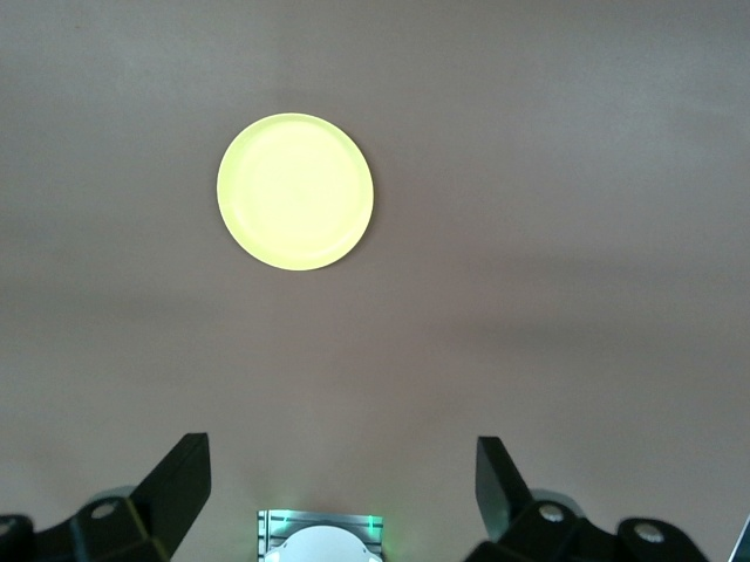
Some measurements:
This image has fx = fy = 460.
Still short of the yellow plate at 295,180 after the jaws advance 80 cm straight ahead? no
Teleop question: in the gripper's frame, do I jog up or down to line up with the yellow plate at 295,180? The gripper should go up.
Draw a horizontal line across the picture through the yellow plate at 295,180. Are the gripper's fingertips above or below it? In the picture, the gripper's fingertips are below the yellow plate at 295,180.
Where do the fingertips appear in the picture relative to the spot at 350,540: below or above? In the picture, the fingertips are above the spot at 350,540.
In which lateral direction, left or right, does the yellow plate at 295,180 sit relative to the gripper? That's left.
